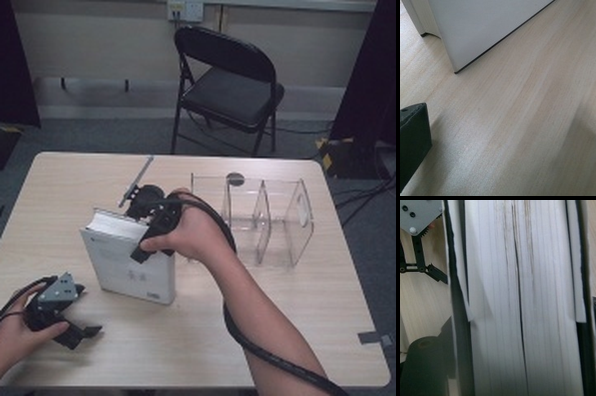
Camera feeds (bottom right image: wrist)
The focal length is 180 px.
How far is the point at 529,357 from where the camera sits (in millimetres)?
66

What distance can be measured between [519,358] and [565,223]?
0.207ft

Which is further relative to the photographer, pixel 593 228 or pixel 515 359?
pixel 593 228

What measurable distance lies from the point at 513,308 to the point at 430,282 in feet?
0.837

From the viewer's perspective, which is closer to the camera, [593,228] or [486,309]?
[486,309]

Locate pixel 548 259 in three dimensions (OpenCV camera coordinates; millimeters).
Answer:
(23, -17, 80)

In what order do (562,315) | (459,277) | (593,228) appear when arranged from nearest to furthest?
1. (562,315)
2. (459,277)
3. (593,228)

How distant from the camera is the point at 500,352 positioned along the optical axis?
68 mm

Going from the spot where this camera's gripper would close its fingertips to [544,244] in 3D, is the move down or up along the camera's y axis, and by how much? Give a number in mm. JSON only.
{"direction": "up", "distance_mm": 31}

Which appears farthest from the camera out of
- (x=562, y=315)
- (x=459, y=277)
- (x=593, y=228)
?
(x=593, y=228)

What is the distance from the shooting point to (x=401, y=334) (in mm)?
388

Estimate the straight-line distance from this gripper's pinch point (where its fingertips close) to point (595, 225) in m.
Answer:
0.229

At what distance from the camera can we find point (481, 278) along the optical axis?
0.245ft

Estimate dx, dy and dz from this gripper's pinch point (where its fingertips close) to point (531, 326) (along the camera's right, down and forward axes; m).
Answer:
(-0.008, 0.004, -0.045)

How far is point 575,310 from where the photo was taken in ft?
0.209

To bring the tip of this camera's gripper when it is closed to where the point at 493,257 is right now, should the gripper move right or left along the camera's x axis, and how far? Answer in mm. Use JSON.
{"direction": "left", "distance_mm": 23}

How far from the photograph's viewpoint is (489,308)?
6.8 centimetres

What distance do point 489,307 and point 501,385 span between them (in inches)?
1.20

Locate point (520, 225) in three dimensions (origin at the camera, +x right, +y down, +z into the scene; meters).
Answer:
(0.011, -0.034, 0.082)

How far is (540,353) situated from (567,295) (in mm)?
26

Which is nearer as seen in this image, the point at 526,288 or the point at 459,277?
the point at 526,288

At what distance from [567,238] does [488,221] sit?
3.8 centimetres

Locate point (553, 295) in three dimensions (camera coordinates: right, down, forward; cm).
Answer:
(2.2, -0.1, 6.9)

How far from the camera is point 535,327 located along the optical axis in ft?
0.215

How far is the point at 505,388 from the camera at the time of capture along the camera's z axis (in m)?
0.068

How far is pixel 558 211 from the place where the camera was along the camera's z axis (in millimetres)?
79

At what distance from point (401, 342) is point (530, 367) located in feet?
1.307
